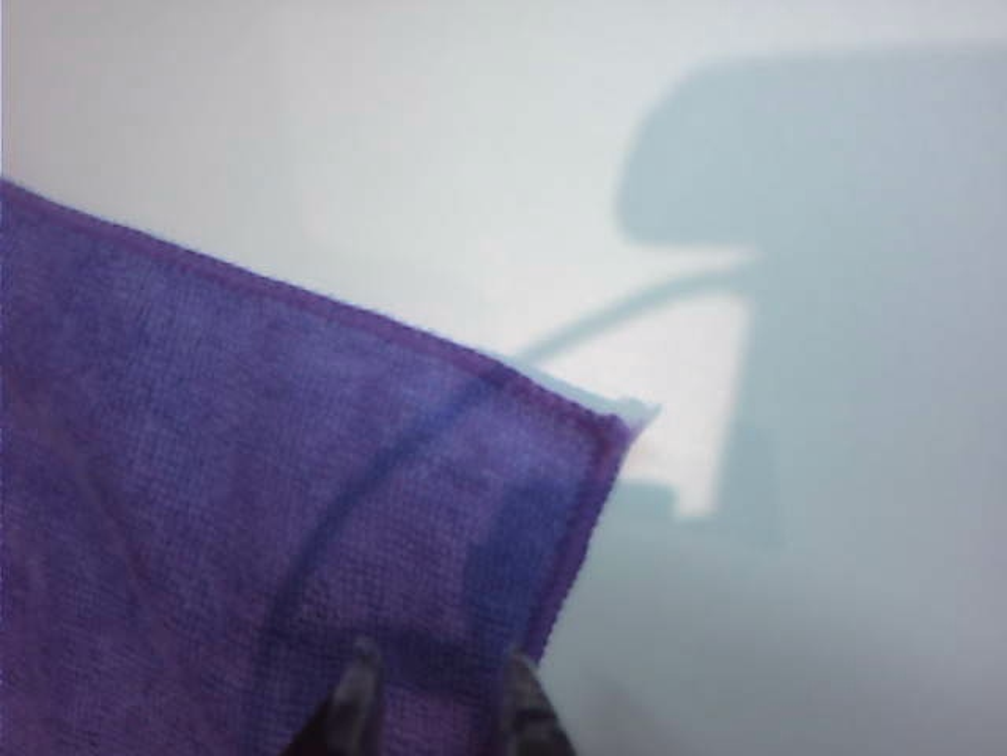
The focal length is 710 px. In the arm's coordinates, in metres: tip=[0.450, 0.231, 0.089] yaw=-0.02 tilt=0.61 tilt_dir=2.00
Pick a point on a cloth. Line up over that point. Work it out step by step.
Cloth: at (260, 473)
Spot straight below the gripper: (522, 581)
Gap right in the image: about -0.051 m
Gap up in the image: about 0.017 m
Image right, in the arm's axes = (cos(yaw), sin(yaw)) = (cos(-0.02), sin(-0.02)) = (1.000, -0.020)
Image up, in the arm's axes = (-sin(yaw), cos(yaw)) = (0.020, 1.000)
Move = gap right * image right + gap up * image up = -0.051 * (1.000, -0.020) + 0.017 * (0.020, 1.000) = (-0.051, 0.018) m
Target = tip + move = (0.450, 0.231) + (-0.051, 0.018) = (0.399, 0.249) m
Distance to move = sqrt((-0.051)^2 + 0.018^2) = 0.054 m
Lined up before moving (within 0.02 m)? 0.054 >= 0.02, so no
